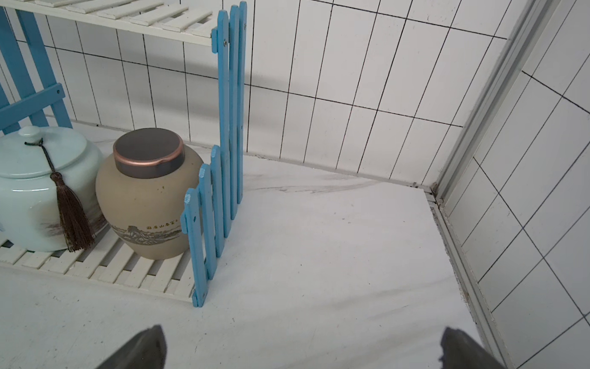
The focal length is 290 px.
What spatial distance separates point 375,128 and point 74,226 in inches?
20.71

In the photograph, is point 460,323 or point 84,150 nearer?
point 84,150

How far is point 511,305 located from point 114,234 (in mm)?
598

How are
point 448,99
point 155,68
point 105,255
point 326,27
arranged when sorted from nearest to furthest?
point 105,255 < point 326,27 < point 448,99 < point 155,68

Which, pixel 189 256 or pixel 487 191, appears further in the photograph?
pixel 487 191

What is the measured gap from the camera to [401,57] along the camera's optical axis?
52.1cm

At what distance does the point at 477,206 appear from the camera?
54.3cm

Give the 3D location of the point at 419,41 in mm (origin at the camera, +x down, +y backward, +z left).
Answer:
(-237, -502, -222)

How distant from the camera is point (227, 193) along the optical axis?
0.415 m

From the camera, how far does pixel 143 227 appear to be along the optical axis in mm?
323

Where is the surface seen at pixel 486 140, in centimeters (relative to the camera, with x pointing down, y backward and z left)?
(-7.9, -54.1, -37.0)

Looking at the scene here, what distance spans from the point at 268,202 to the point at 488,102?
1.437 ft

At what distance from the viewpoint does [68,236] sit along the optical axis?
0.347 m

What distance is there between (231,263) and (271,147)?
0.310 meters

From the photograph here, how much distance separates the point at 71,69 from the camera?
2.035 ft

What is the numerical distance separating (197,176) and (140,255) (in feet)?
0.498

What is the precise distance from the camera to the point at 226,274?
15.85 inches

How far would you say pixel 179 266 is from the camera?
39.8 centimetres

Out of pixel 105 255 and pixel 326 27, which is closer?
pixel 105 255

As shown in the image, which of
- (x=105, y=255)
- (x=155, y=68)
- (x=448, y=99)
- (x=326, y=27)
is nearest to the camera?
(x=105, y=255)

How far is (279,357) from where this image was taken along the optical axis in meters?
0.331

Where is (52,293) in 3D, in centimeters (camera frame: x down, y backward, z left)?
(12.2, -35.5, 29.2)

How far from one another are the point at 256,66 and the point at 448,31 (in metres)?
0.352
